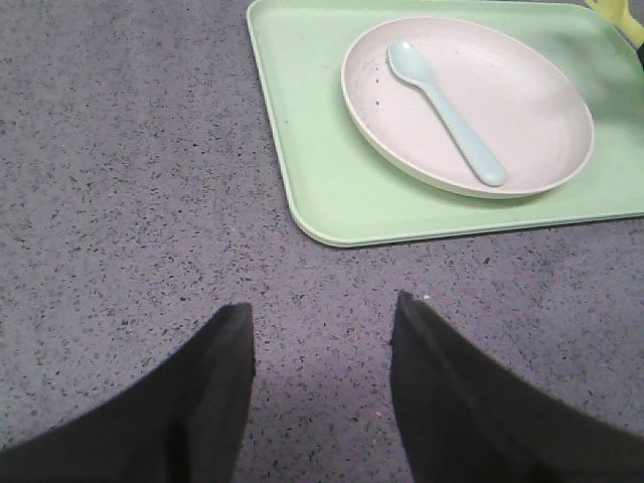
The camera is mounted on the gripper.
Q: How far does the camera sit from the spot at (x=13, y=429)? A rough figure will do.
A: ~9 in.
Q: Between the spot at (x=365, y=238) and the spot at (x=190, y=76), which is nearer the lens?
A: The spot at (x=365, y=238).
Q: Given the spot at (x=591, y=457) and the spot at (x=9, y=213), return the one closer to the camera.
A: The spot at (x=591, y=457).
